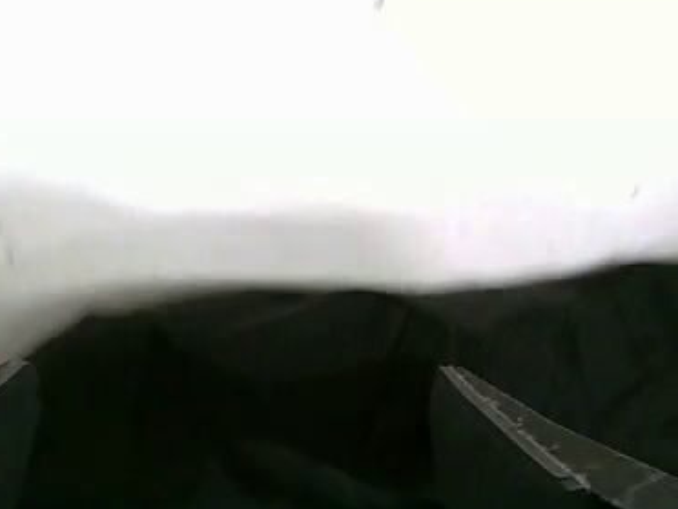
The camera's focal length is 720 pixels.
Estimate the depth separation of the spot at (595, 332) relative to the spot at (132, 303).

9.3 centimetres

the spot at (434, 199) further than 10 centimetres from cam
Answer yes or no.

Yes

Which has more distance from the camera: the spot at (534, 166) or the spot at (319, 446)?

The spot at (534, 166)

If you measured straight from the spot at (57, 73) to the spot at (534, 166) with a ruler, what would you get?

17.8 centimetres

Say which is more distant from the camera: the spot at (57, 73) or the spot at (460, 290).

The spot at (460, 290)

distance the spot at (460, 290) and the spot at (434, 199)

3.7 centimetres

